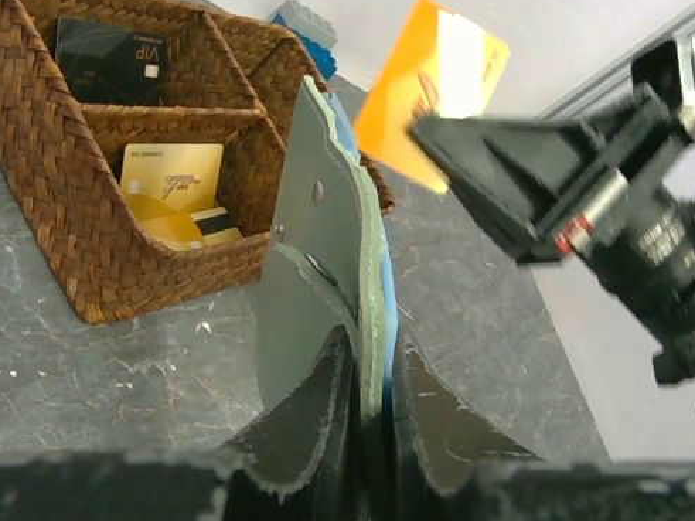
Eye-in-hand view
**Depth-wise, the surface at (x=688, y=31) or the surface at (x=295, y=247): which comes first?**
The surface at (x=295, y=247).

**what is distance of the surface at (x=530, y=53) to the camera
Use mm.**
Approx. 836 mm.

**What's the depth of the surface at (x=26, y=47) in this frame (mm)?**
Approx. 328 mm.

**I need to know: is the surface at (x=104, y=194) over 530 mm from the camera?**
No.

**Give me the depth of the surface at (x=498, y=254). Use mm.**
Approx. 836 mm.

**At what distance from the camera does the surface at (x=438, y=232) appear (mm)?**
Approx. 731 mm.

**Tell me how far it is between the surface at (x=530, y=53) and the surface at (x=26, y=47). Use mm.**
Approx. 683 mm.

